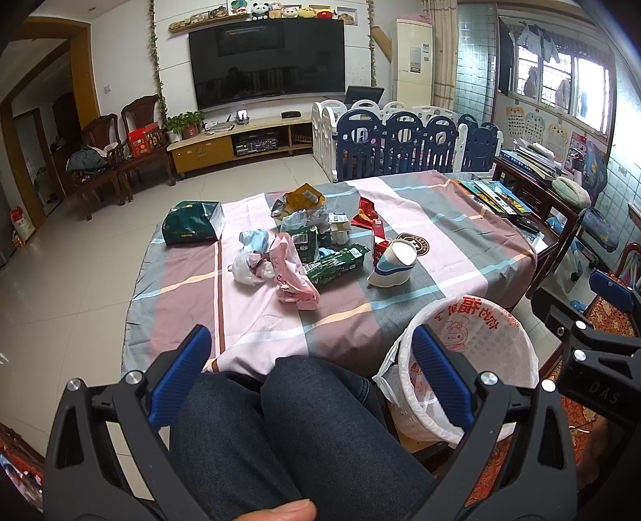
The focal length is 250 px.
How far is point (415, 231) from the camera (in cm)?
58.0
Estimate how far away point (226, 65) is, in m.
1.892
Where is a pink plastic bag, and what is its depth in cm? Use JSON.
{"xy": [295, 277], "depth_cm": 39.1}
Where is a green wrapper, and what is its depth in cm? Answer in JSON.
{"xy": [337, 263], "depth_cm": 45.2}
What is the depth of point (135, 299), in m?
0.443
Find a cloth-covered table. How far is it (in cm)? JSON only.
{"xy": [461, 225], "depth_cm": 57.7}
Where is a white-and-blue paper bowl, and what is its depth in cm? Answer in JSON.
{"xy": [395, 265], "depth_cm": 39.8}
